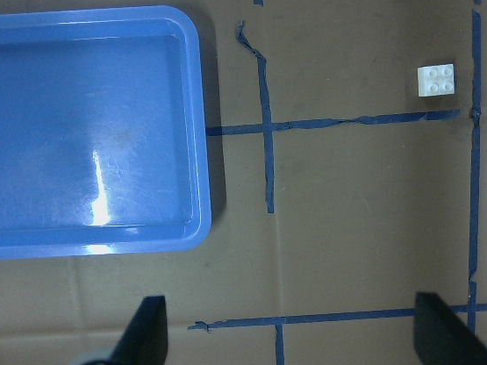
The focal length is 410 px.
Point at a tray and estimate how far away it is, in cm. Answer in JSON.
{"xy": [81, 121], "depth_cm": 46.3}
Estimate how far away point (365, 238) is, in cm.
48.3
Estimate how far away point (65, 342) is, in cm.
51.0
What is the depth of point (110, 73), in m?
0.454
